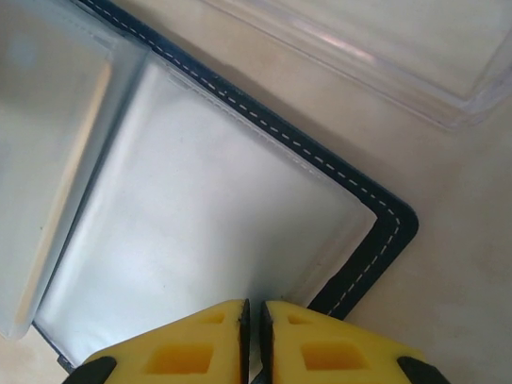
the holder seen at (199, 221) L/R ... left
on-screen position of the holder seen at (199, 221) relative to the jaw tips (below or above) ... above
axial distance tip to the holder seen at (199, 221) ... 13 millimetres
